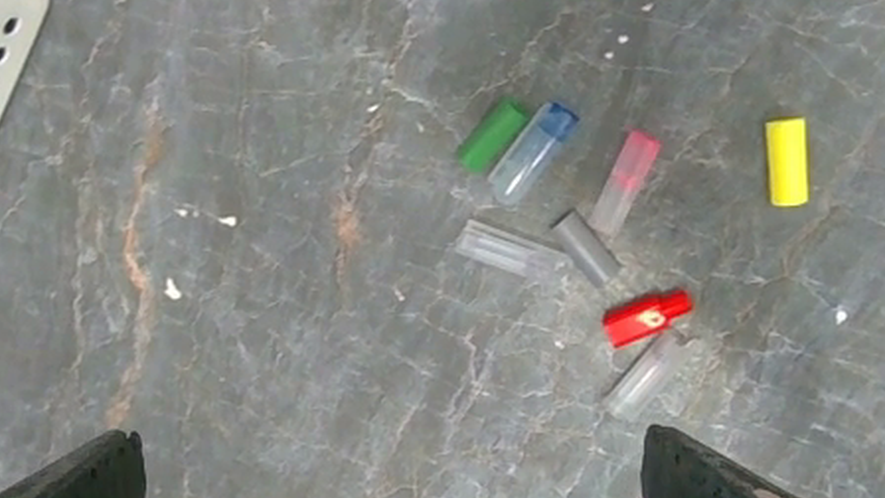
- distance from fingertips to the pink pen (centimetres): 20.8
